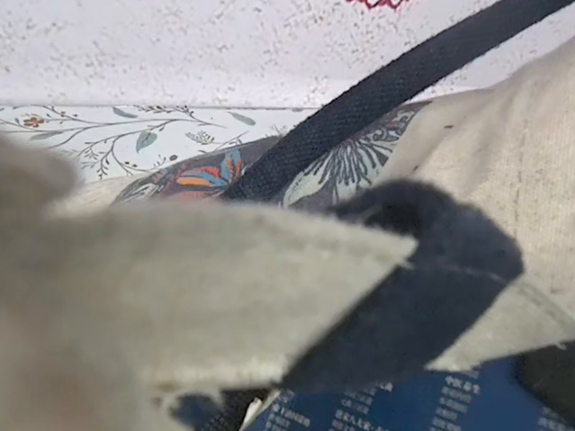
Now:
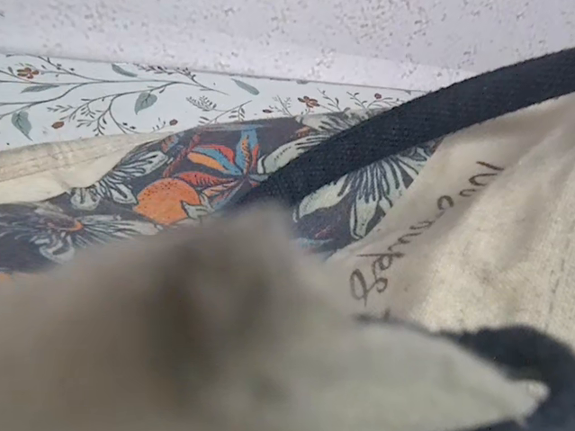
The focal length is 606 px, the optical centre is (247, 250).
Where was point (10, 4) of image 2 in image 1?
[15, 59]
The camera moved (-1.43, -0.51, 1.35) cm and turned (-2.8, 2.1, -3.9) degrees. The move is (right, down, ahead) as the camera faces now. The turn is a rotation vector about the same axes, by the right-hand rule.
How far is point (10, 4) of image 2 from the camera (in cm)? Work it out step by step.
In image 1: (15, 59)
Lens distortion: small, but non-square pixels can throw off triangulation
Depth ≈ 50.3 cm
